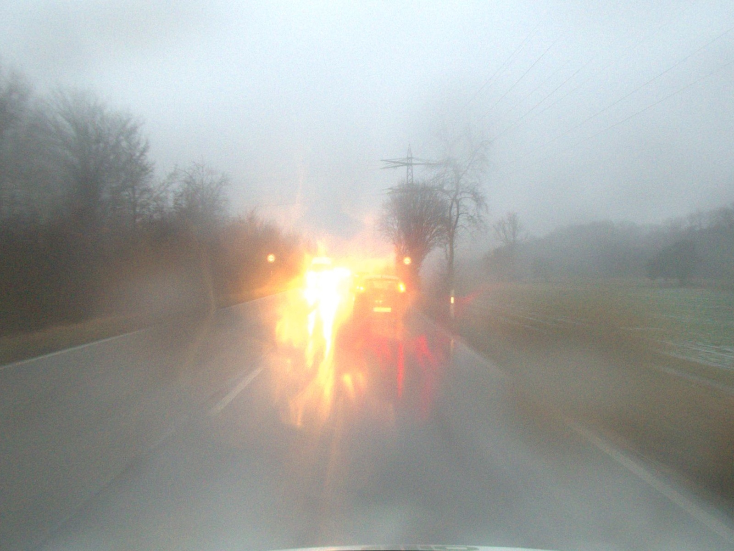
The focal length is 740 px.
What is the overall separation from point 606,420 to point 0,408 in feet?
22.1

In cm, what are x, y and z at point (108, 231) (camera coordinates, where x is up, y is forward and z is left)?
(169, 3020, 1046)

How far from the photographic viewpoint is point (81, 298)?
26.0m

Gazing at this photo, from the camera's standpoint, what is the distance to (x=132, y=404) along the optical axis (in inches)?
340

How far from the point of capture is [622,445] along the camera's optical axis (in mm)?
6882

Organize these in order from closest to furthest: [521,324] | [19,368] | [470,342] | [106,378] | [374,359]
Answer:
[106,378] < [19,368] < [470,342] < [521,324] < [374,359]

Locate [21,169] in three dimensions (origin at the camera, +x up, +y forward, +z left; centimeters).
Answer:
(324, 2388, 1103)

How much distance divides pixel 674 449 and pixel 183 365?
797cm

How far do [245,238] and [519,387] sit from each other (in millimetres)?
48420

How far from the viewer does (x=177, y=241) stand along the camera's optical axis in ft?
143

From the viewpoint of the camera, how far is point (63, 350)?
46.3 feet

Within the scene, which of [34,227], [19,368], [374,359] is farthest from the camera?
[34,227]

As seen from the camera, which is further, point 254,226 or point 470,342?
point 254,226

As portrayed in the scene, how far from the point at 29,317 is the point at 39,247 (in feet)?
10.3

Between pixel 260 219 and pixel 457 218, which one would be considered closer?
pixel 457 218

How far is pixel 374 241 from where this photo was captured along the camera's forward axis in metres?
57.2

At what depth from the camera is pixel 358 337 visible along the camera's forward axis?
2033 centimetres

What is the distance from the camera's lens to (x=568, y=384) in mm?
10210

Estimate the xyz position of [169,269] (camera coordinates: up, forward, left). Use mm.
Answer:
(177, 24651, 6519)

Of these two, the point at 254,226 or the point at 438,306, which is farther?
the point at 254,226

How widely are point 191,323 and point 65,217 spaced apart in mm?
5556

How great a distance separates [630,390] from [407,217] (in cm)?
4850

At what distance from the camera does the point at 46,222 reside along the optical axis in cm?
2470
